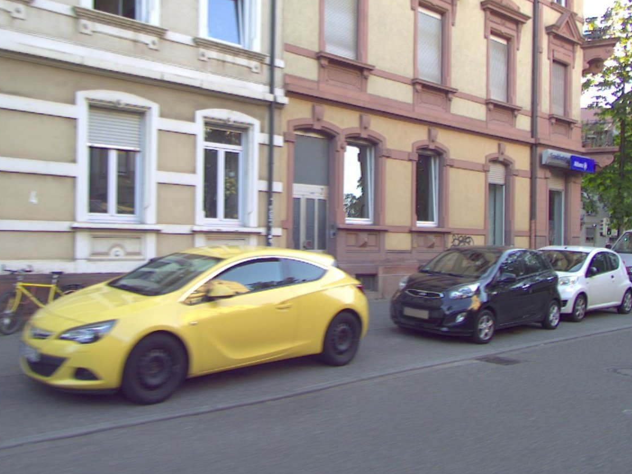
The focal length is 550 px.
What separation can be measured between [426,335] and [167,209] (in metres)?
5.13

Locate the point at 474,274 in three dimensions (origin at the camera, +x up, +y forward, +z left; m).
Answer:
(-0.57, 9.13, -2.48)

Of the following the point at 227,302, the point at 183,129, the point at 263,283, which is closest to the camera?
the point at 227,302

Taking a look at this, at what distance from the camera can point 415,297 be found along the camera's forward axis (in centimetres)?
915

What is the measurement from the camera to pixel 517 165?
18.6 metres

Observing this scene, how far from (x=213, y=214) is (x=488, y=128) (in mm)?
9722

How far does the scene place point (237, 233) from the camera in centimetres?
1137

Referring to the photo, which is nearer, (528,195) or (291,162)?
(291,162)

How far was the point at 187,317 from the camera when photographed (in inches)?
216

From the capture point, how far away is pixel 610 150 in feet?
81.7

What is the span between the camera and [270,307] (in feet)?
20.6

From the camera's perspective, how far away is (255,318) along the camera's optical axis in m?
6.09

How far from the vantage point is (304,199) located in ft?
42.9

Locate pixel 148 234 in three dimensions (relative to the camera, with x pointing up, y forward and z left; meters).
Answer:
(0.05, 10.00, 3.12)

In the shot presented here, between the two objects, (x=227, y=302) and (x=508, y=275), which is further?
(x=508, y=275)

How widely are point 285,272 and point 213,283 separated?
45.8 inches

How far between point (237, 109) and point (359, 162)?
5277 millimetres

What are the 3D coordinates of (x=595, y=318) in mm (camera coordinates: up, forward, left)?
(-1532, 11662, -5451)

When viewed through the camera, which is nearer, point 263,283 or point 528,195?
point 263,283

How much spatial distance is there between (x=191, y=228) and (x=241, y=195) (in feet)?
4.96

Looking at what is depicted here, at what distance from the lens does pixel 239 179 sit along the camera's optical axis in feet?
38.2

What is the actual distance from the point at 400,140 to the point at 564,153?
7825 mm

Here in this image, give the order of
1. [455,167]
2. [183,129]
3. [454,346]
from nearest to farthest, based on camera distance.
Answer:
[454,346] < [183,129] < [455,167]
